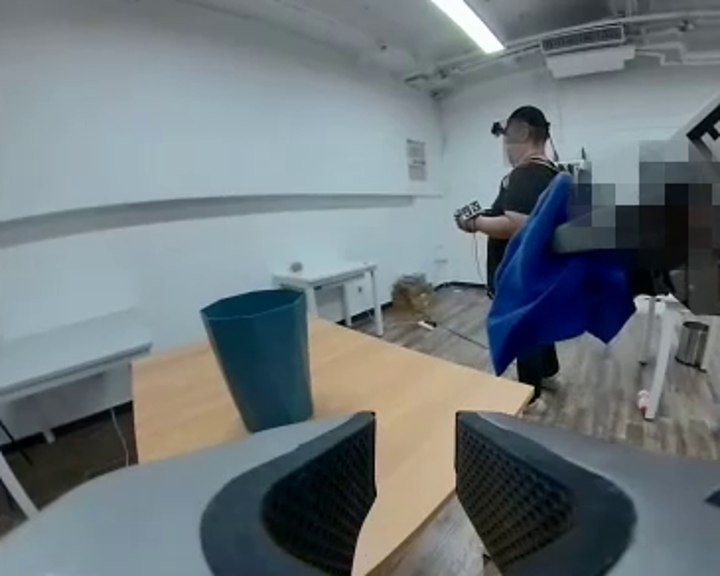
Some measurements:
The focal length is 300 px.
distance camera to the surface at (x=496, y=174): 3.79 m.
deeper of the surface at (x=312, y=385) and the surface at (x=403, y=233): The surface at (x=403, y=233).
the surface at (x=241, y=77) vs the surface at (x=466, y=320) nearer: The surface at (x=241, y=77).
